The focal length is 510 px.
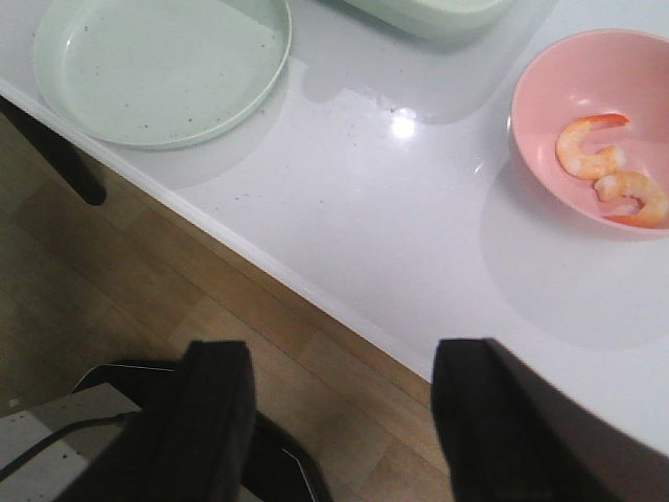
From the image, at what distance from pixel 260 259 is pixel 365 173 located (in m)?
0.093

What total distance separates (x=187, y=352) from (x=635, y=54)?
0.334 meters

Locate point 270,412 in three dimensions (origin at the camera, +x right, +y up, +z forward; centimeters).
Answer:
(-12.4, -35.1, 104.4)

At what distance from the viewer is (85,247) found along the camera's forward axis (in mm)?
1187

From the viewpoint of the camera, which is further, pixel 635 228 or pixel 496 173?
pixel 496 173

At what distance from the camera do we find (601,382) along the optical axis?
0.301 m

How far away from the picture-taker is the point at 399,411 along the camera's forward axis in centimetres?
103.5

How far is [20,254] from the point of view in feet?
3.897

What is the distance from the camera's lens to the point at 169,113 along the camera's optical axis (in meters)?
0.368

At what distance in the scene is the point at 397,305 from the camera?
32.0 centimetres

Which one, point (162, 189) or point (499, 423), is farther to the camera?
point (162, 189)

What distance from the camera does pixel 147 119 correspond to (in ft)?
1.204

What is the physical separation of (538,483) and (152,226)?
121.1 centimetres

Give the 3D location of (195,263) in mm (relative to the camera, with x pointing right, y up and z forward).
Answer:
(-305, -54, 1163)

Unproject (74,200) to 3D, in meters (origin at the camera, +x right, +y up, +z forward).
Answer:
(-0.609, 0.092, 1.232)

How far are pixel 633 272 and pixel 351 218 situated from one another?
179mm

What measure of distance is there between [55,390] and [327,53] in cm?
100.1

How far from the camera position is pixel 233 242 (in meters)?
0.339

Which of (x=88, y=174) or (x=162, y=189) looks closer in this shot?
(x=162, y=189)

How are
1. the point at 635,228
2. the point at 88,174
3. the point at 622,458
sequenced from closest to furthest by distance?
the point at 622,458 → the point at 635,228 → the point at 88,174

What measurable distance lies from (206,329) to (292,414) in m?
0.256

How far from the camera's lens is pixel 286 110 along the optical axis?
373 mm

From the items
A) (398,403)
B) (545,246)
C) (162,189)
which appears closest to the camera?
(545,246)
